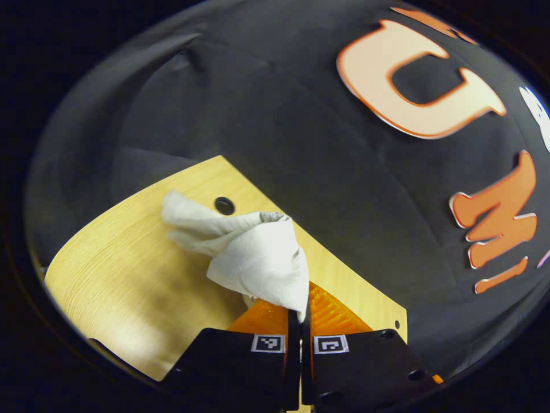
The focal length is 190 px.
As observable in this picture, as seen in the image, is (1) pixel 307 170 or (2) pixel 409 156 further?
(1) pixel 307 170

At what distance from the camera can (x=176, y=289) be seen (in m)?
0.275

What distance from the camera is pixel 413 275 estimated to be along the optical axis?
0.472m

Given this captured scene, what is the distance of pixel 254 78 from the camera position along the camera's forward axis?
324 mm

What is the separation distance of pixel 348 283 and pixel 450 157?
0.558 m

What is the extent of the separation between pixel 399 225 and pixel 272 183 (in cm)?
36.9

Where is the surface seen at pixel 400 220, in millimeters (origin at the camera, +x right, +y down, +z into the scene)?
(320, 39, 389)

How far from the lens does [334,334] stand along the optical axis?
0.216 ft

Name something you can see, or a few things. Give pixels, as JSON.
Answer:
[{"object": "wooden bench", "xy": [122, 281]}]

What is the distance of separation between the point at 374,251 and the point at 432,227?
8.13 inches

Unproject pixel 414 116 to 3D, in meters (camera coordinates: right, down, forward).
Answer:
(0.257, -0.203, 0.235)

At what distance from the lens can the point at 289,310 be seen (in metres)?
0.095

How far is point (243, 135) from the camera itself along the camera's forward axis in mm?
445

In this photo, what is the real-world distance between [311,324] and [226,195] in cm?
48.6

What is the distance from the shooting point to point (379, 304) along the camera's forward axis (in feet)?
1.872

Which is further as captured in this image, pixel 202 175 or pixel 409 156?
pixel 202 175

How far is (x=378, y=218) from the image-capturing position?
1.380 ft
